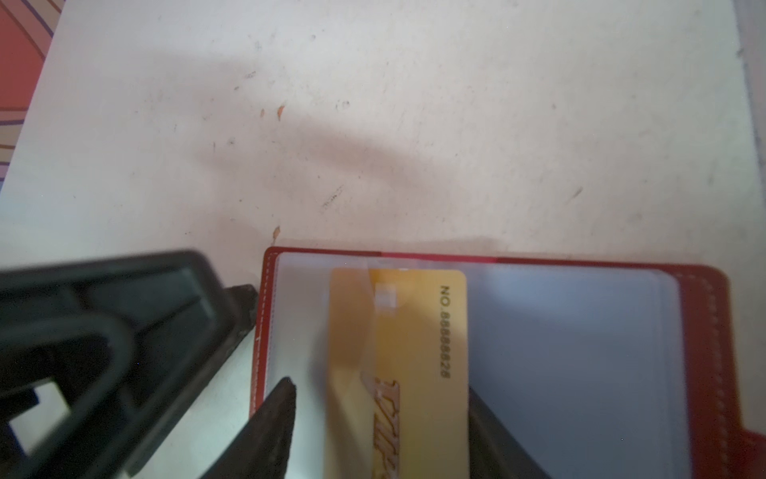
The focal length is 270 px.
Suppose a light puff of air blows the gold card at pixel x=418, y=331 slightly toward the camera's left. Do the gold card at pixel x=418, y=331 and the sleeve at pixel x=298, y=323 end up further apart or closer together?
closer together
Someone meant to say 'the left one' of the gold card at pixel x=418, y=331 and the sleeve at pixel x=298, y=323, as the camera sees them, but said 'the right one' by mistake. Which did they intend, the gold card at pixel x=418, y=331 or the sleeve at pixel x=298, y=323?
the sleeve
If both were the same real size, which would look bigger in the photo: the sleeve at pixel x=298, y=323 or the gold card at pixel x=418, y=331?
the gold card
To make 'the gold card at pixel x=418, y=331 is ___ the camera than the sleeve at pixel x=298, y=323' false, which would you put in the blank, closer to or farther from?
farther from
